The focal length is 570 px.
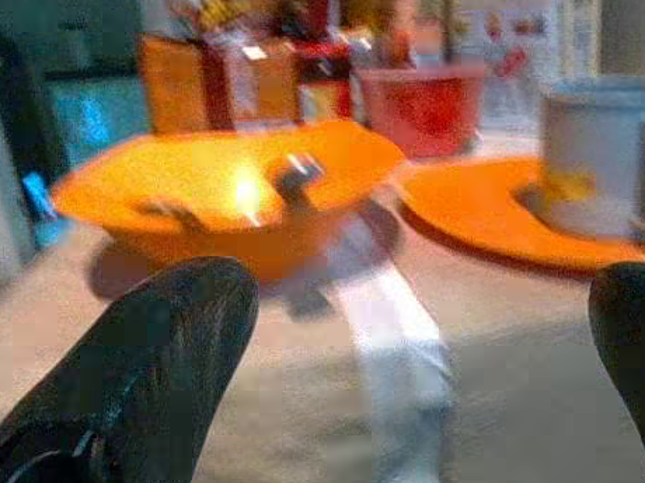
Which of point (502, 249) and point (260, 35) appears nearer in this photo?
point (502, 249)

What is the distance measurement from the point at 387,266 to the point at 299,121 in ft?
1.102

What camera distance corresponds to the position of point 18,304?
305mm

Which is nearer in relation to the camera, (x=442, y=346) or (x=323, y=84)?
(x=442, y=346)

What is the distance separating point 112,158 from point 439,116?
281mm

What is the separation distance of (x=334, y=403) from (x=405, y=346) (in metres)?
0.039

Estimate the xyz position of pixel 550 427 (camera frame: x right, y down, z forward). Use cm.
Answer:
(11.3, 9.3, 27.5)

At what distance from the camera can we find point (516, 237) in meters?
0.311

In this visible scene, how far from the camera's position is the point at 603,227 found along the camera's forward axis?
0.298 meters

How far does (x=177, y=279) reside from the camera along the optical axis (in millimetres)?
87

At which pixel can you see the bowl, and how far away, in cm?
(225,185), 38.1 cm

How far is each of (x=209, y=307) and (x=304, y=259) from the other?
0.715 ft

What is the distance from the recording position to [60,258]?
35.7cm

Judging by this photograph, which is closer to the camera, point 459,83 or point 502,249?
point 502,249

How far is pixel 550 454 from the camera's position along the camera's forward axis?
28.4cm

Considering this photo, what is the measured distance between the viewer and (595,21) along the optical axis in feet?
1.819

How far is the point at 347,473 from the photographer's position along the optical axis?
26.3 cm

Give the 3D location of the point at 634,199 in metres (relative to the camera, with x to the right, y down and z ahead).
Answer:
(0.163, -0.022, 0.285)
